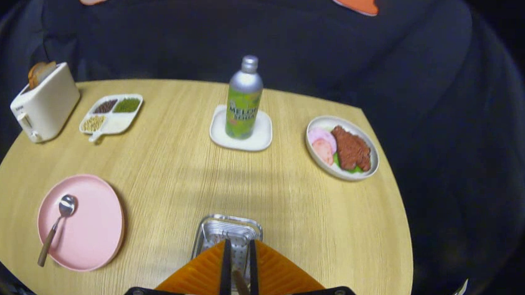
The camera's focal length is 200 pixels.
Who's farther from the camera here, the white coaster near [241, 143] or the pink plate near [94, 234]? white coaster
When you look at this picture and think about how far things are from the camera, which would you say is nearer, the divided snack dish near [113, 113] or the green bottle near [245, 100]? green bottle
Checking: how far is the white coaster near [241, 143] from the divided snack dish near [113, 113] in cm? 34.4
